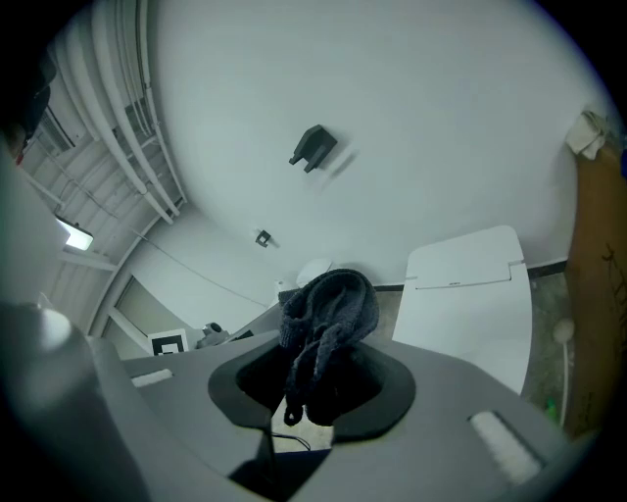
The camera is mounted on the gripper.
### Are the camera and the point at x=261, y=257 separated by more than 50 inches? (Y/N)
Y.

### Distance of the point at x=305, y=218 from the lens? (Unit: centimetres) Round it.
99 centimetres.

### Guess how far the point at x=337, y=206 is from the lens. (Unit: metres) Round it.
0.77 metres.

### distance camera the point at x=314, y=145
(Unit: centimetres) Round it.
52 centimetres.

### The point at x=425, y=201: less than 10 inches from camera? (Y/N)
N.

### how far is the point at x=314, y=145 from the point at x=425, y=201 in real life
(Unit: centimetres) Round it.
50 centimetres.

